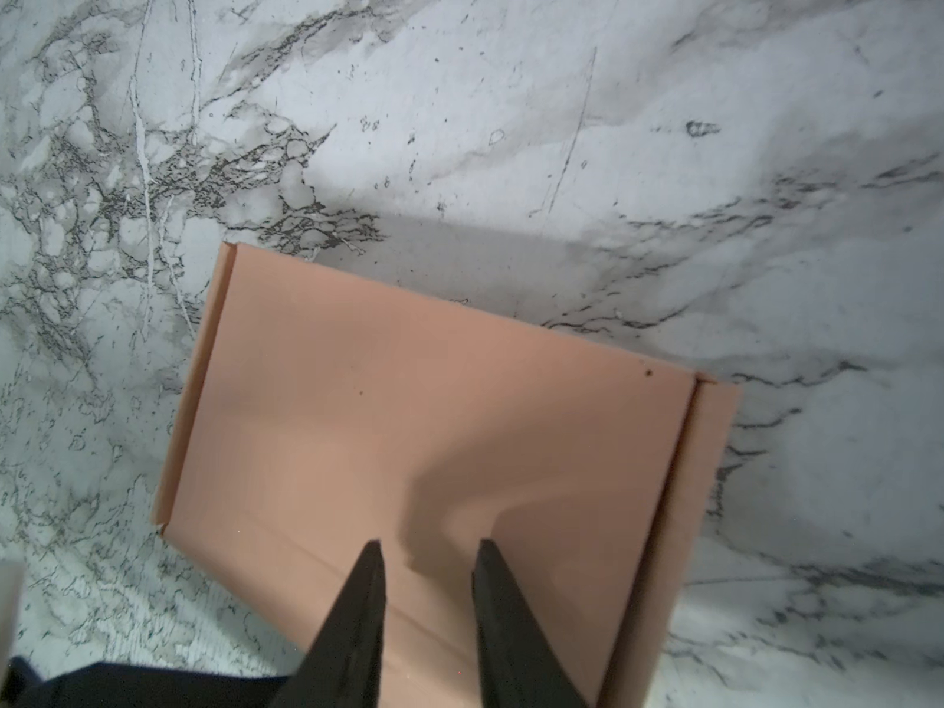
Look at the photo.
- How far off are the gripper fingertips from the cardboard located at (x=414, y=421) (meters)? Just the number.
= 0.036
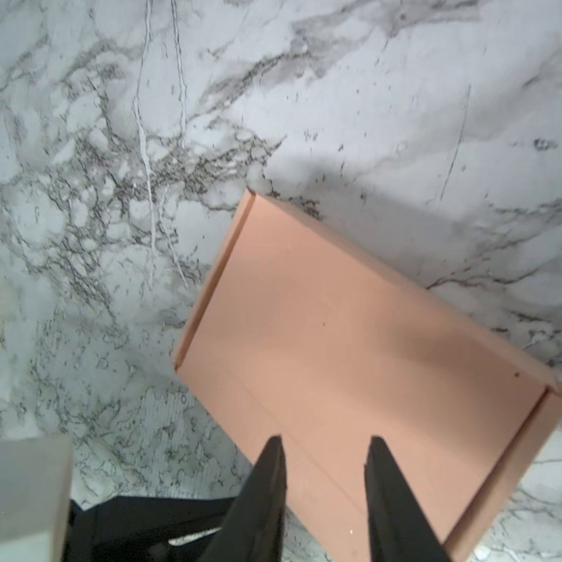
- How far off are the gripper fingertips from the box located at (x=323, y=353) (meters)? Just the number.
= 0.059
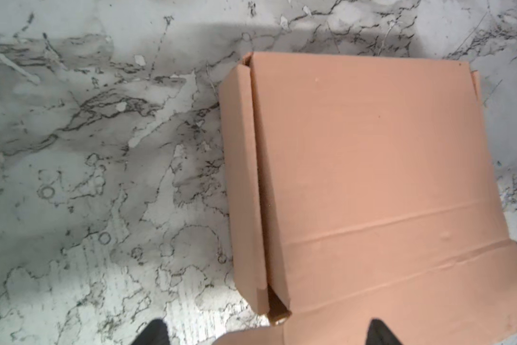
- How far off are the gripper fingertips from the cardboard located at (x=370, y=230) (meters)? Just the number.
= 0.062
